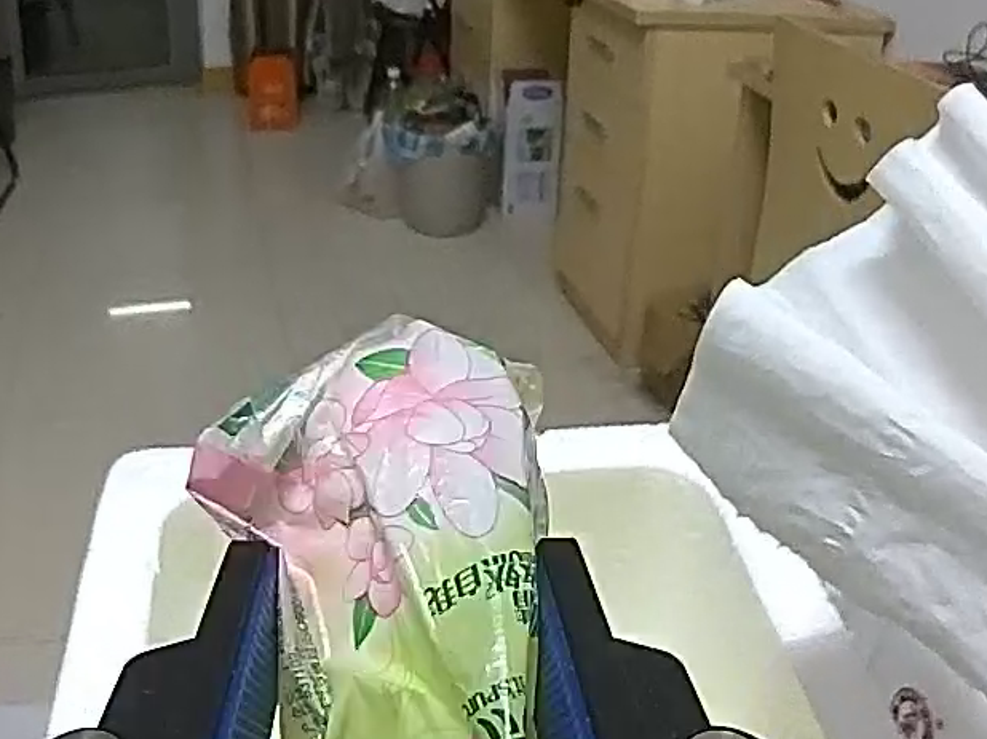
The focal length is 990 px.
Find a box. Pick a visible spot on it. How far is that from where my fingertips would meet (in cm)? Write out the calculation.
Where the fingertips would meet: pixel (396, 568), depth ~ 13.1 cm
Box: pixel (529, 171), depth ~ 253.9 cm
Ahead = object depth - fingertip depth = 253.9 - 13.1 = 240.8 cm
Right of the fingertips ~ 34.2 cm
Down from the fingertips ~ -40.3 cm
Distance = sqrt(ahead**2 + right**2 + down**2) = sqrt(240.8**2 + 34.2**2 + (-40.3)**2) = 246.5 cm
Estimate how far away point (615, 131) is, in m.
1.821
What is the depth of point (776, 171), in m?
1.230
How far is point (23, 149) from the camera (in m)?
3.117
